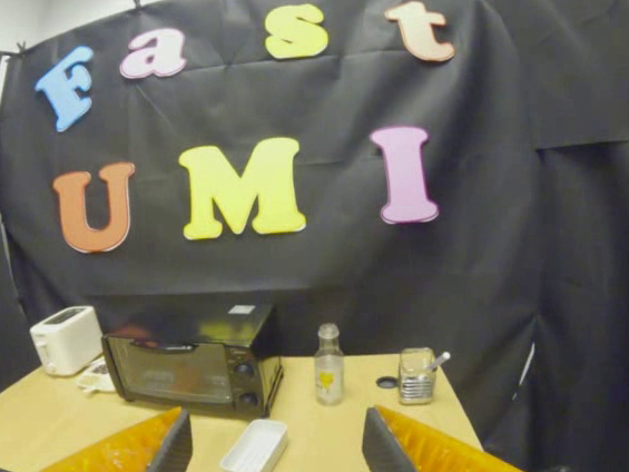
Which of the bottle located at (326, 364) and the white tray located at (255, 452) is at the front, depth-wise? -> white tray
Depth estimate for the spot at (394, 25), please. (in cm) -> 95.3
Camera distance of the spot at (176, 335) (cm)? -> 63.0
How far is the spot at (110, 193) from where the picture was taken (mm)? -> 939
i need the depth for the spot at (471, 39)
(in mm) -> 919
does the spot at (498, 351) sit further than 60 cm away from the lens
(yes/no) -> yes
